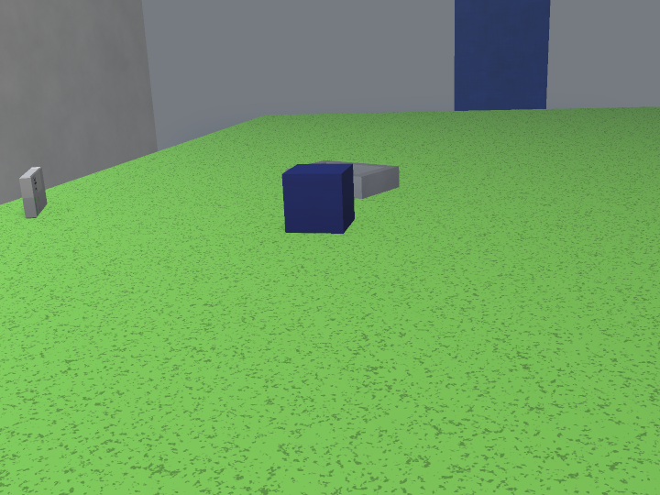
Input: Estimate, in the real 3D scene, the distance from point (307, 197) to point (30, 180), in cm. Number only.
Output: 22.4
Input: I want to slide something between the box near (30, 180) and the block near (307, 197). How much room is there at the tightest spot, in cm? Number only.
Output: 20.5
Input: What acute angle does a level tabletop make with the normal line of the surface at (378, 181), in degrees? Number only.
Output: 0
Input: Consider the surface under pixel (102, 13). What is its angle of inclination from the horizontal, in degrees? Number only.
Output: 90
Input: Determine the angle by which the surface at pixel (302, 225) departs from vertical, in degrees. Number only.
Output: 0
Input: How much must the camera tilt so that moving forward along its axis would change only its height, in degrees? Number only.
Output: 74
